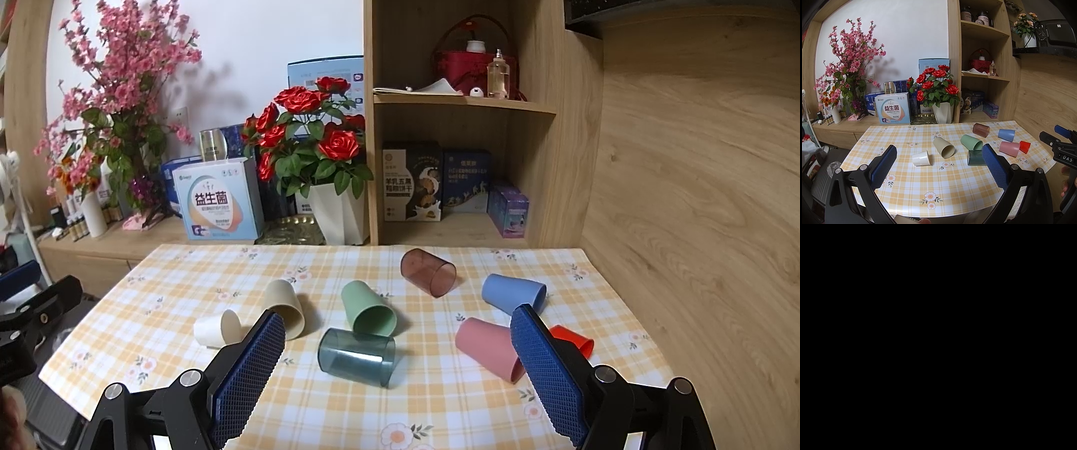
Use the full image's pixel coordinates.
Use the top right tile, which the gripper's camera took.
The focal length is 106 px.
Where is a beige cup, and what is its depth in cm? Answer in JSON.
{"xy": [943, 147], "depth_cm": 43.1}
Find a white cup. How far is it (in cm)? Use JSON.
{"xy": [921, 158], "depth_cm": 39.3}
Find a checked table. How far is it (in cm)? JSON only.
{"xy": [939, 186], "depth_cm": 32.0}
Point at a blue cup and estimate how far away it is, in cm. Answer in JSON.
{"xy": [1006, 135], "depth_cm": 52.9}
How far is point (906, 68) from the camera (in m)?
0.925
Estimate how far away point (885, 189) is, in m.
0.284
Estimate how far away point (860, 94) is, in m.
0.914
